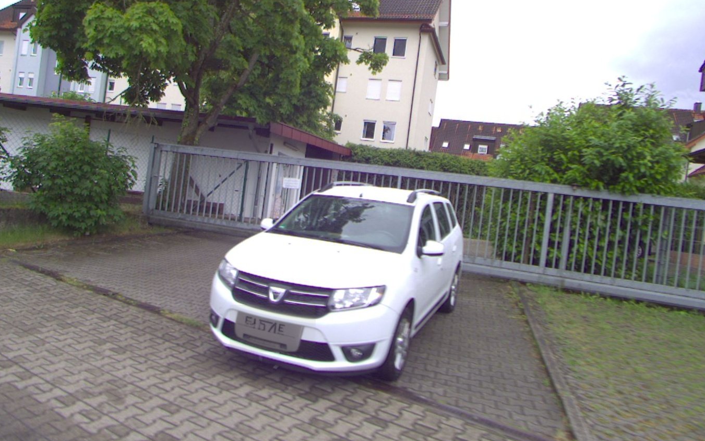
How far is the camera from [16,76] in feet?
146

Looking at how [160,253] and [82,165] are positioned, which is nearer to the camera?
[82,165]

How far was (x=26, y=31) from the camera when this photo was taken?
10528 mm

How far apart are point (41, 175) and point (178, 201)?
12.1 feet

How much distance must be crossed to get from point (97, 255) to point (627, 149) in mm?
8580

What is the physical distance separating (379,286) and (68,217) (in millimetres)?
6601

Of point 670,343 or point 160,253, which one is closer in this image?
point 670,343

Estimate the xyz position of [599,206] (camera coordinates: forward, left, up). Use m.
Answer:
(8.71, -4.02, 0.22)

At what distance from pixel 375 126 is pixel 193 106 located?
976 inches

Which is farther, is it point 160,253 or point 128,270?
point 160,253

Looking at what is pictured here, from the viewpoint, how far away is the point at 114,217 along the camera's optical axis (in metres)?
8.81

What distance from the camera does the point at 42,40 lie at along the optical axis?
1024 centimetres

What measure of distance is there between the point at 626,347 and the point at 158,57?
24.2ft

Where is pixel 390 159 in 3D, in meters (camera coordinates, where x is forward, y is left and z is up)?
(24.31, -1.74, 2.75)

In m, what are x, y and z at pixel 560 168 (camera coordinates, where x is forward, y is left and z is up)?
(9.18, -3.60, 0.87)

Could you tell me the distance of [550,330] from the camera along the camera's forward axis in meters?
6.27

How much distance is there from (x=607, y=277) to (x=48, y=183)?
31.1ft

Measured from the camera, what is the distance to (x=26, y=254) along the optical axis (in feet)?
25.3

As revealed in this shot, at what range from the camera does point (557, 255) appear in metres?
8.83

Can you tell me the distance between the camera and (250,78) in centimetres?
1133

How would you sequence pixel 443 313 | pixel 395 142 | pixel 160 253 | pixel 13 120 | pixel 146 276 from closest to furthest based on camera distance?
pixel 443 313
pixel 146 276
pixel 160 253
pixel 13 120
pixel 395 142

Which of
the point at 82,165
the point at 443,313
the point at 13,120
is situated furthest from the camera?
the point at 13,120

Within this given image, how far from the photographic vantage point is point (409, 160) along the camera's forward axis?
2407 cm
